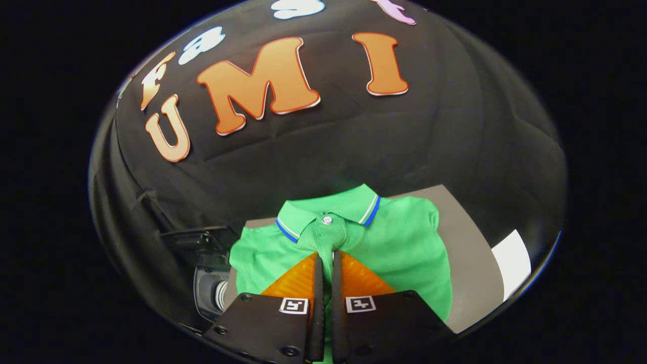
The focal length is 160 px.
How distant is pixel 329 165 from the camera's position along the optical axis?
1.974ft

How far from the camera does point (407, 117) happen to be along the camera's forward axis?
19.77 inches

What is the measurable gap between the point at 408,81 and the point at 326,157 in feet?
1.514

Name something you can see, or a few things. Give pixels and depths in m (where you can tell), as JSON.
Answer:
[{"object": "green polo shirt", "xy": [399, 242]}, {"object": "booth wall", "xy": [445, 136], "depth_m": 0.551}, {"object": "grey table", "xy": [467, 253]}, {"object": "white sheet", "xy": [513, 263]}, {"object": "single pale button", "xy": [327, 220]}, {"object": "washing machine", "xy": [210, 283]}]

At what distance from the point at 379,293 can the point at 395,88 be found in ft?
2.012

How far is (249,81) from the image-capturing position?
0.362 metres

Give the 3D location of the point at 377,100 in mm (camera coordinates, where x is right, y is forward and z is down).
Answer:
(168, 462, -324)

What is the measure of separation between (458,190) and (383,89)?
810 millimetres

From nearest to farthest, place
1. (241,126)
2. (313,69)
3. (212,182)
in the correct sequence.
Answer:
(313,69) < (241,126) < (212,182)

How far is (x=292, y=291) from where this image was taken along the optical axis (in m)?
0.075

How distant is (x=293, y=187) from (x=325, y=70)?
1.690 feet

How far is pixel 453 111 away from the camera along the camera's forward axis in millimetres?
475

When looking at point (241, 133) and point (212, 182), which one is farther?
point (212, 182)

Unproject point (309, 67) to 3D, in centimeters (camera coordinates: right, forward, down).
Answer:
(-5.7, 37.0, -41.1)

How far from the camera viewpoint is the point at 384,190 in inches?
27.47

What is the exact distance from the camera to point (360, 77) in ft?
1.327

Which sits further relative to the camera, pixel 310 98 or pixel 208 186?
pixel 208 186

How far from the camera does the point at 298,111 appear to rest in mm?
466
